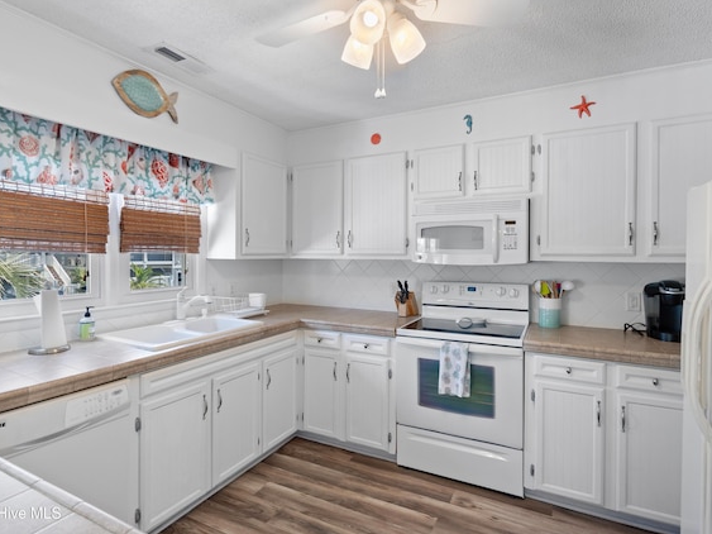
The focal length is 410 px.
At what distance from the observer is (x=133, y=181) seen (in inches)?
94.6

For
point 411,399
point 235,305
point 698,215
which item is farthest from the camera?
point 235,305

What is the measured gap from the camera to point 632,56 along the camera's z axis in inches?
85.6

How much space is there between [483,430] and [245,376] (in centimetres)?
144

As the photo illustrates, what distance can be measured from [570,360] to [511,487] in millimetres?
812

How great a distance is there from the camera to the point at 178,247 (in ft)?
9.16

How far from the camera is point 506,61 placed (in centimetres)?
222

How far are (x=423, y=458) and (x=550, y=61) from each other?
7.97 ft

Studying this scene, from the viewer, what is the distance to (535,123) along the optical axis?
8.58ft

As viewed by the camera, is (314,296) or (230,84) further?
(314,296)

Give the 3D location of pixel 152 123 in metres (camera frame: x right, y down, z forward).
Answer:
(-1.18, -0.83, 2.33)

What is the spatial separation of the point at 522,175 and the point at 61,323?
2719 mm

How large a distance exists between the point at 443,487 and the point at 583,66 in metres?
2.54

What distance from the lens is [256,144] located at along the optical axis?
124 inches

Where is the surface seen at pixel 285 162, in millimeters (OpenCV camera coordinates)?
(-616, -904, 3509)

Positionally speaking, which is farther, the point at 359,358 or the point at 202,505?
the point at 359,358

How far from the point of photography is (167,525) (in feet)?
6.52

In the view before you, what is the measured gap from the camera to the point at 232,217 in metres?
2.96

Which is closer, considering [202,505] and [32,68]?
[32,68]

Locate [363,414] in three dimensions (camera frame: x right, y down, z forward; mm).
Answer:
(50, 1001, 2751)

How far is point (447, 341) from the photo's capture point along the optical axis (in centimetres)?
246

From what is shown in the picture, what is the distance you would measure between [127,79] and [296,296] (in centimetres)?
215

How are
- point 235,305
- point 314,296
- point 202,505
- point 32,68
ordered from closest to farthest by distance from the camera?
point 32,68 < point 202,505 < point 235,305 < point 314,296
